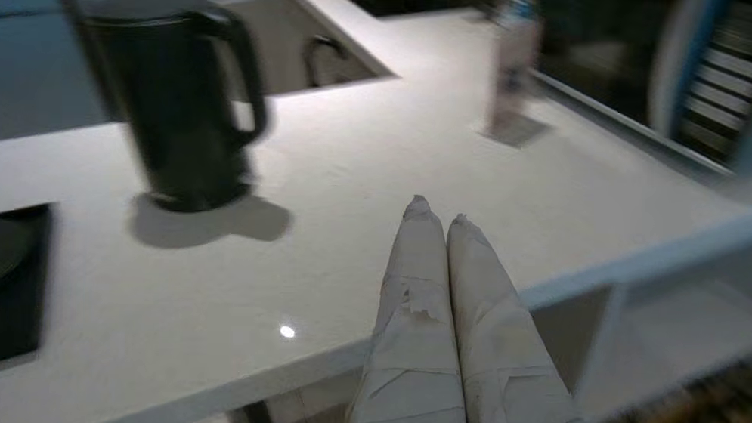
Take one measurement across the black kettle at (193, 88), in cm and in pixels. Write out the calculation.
Real size ≈ 15.7 cm
Endpoints: (123, 117), (257, 63)
Size in pixels = sqrt((257 - 123)^2 + (117 - 63)^2) = 144 px
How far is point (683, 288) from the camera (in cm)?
101.4
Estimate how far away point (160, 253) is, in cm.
52.8
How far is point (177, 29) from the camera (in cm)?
46.9
